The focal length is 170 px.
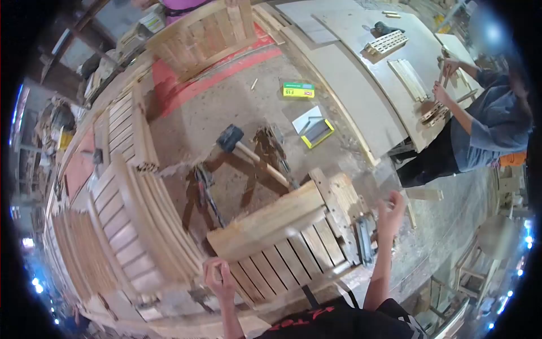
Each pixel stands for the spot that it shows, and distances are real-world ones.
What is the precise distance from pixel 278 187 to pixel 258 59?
57.0 cm

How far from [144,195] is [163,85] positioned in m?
0.569

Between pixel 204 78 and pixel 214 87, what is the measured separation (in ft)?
0.259

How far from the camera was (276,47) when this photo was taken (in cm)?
66.3

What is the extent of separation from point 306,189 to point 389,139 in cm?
41.4

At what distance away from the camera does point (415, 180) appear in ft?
3.031

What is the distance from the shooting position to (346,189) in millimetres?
582

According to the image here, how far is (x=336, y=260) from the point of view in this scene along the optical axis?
1.877 ft

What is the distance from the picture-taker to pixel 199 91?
651 mm

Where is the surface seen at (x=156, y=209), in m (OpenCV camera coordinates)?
(-0.400, 0.128, 0.474)

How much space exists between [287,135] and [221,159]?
26.0cm

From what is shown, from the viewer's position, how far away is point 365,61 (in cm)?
58.3

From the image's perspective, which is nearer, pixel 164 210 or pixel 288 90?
pixel 164 210

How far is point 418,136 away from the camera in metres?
0.548

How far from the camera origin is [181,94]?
65.1 centimetres

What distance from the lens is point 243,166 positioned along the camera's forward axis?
629mm

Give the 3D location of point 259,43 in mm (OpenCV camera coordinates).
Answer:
(-75, -602, 656)

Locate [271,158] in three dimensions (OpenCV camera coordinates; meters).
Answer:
(-0.014, -0.047, 0.631)

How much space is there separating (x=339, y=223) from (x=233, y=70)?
759 mm

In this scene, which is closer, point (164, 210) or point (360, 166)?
point (164, 210)

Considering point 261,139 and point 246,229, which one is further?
point 261,139
